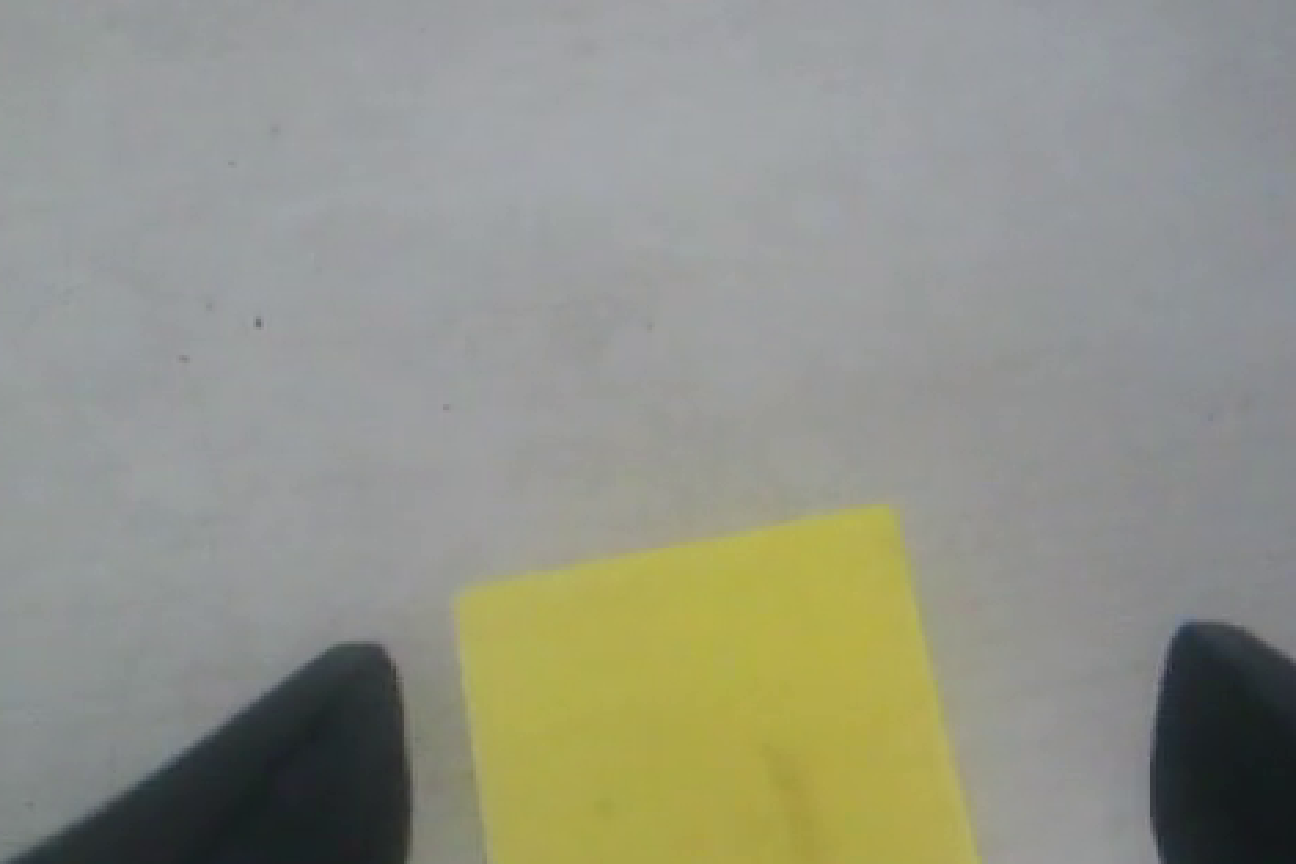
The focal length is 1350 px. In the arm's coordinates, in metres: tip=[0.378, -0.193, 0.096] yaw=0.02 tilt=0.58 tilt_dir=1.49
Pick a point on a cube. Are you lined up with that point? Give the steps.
Cube: pixel (722, 782)
Going straight down, the gripper lands at: (782, 784)
Offset right in the image ≈ -0.007 m
Offset up in the image ≈ 0.000 m
Image right, in the arm's axes = (cos(yaw), sin(yaw)) = (cos(0.02), sin(0.02)) = (1.000, 0.020)
Image up, in the arm's axes = (-sin(yaw), cos(yaw)) = (-0.020, 1.000)
Move = offset right · image right + offset up · image up = -0.007 · (1.000, 0.020) + 0.000 · (-0.020, 1.000) = (-0.007, 0.000) m
Goal = tip + move = (0.378, -0.193) + (-0.007, 0.000) = (0.371, -0.193) m
Length of the move = √((-0.007)² + 0.000²) = 0.007 m
Lined up (within 0.02 m)? 0.007 < 0.02, so yes
